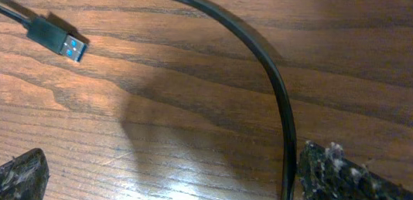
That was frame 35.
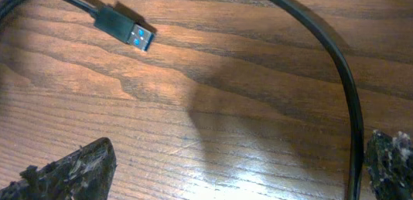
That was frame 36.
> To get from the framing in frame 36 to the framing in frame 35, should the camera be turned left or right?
right
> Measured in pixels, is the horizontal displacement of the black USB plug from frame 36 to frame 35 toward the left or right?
left
